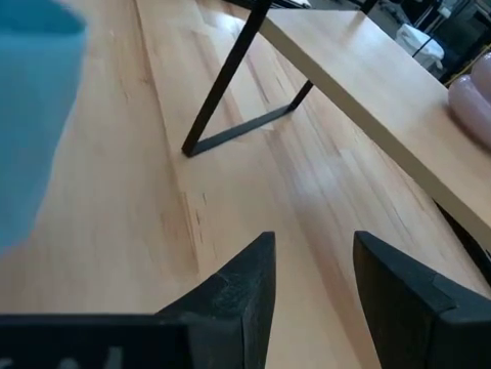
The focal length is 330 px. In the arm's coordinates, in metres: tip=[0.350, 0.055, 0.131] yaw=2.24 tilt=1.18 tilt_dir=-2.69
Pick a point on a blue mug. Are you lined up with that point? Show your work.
Blue mug: at (13, 26)
Where the gripper would land if lowered vertically: (190, 365)
Offset right in the picture ~ -0.127 m
Offset up in the picture ~ 0.078 m
Picture right, in the arm's axes = (cos(yaw), sin(yaw)) = (cos(2.24), sin(2.24)) = (-0.620, 0.784)
Picture up, in the arm's axes = (-sin(yaw), cos(yaw)) = (-0.784, -0.620)
Move = offset right * picture right + offset up * picture up = -0.127 * (-0.620, 0.784) + 0.078 * (-0.784, -0.620) = (0.018, -0.148) m
New position = tip + move = (0.350, 0.055) + (0.018, -0.148) = (0.368, -0.093) m
Distance to move = sqrt(0.018**2 + (-0.148)**2) = 0.149 m
Lined up (within 0.02 m)? 0.149 >= 0.02, so no
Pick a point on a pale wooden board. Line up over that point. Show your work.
Pale wooden board: at (384, 90)
Where the gripper would land if lowered vertically: (190, 365)
Offset right in the picture ~ 0.072 m
Offset up in the picture ~ 0.159 m
Picture right, in the arm's axes = (cos(yaw), sin(yaw)) = (cos(2.24), sin(2.24)) = (-0.620, 0.784)
Picture up, in the arm's axes = (-sin(yaw), cos(yaw)) = (-0.784, -0.620)
Move = offset right * picture right + offset up * picture up = 0.072 * (-0.620, 0.784) + 0.159 * (-0.784, -0.620) = (-0.169, -0.042) m
New position = tip + move = (0.350, 0.055) + (-0.169, -0.042) = (0.181, 0.013) m
Distance to move = sqrt((-0.169)**2 + (-0.042)**2) = 0.174 m
Lined up already (within 0.02 m)? 0.174 >= 0.02, so no
